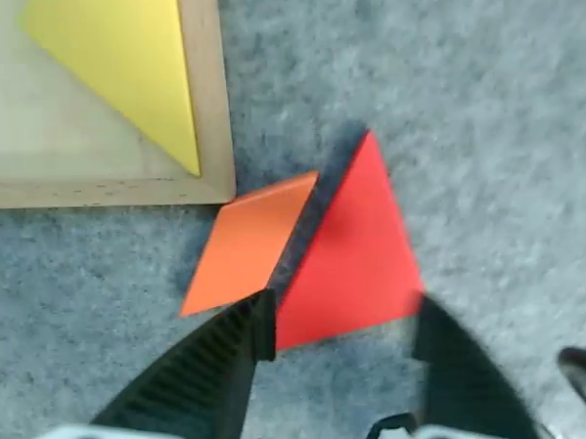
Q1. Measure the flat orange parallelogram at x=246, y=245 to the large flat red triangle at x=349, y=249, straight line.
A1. 1.4 in.

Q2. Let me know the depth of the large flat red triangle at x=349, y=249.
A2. 6.0 in.

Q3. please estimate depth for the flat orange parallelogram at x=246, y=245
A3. 5.9 in.

